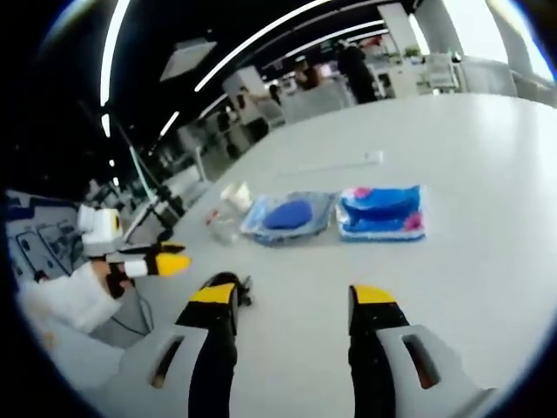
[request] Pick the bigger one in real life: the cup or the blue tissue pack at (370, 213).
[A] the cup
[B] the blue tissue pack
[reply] B
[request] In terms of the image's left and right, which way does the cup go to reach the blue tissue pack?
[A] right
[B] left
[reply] A
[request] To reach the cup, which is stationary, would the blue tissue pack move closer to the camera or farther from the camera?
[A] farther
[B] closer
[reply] A
